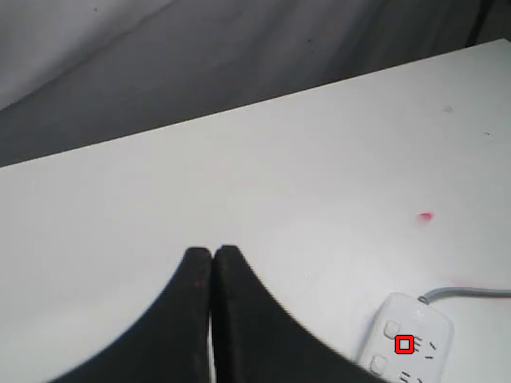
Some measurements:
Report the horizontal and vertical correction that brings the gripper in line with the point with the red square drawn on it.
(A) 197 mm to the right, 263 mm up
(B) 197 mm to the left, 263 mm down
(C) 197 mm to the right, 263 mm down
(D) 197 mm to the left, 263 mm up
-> C
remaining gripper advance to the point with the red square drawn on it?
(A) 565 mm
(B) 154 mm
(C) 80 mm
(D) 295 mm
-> D
